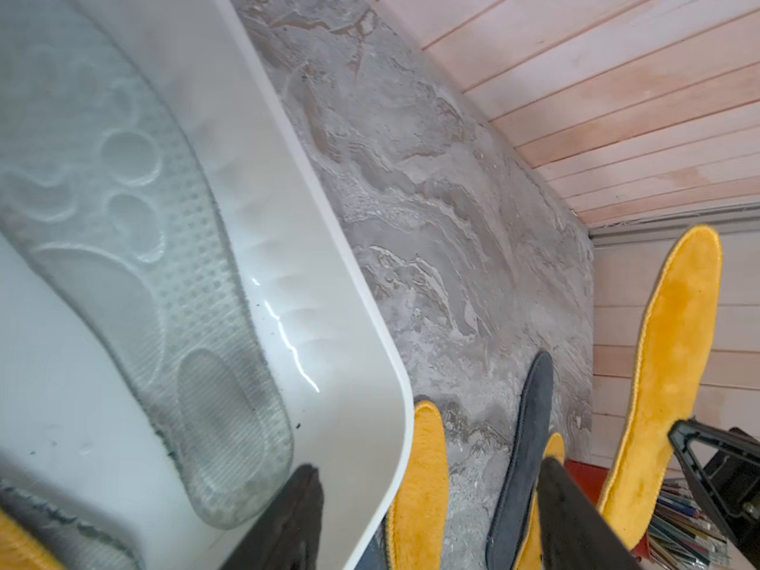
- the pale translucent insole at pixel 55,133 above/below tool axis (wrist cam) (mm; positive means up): 55
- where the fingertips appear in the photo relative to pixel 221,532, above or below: above
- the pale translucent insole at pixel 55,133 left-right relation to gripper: left
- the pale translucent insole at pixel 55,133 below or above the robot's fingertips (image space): above
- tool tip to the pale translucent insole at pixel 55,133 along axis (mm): 111
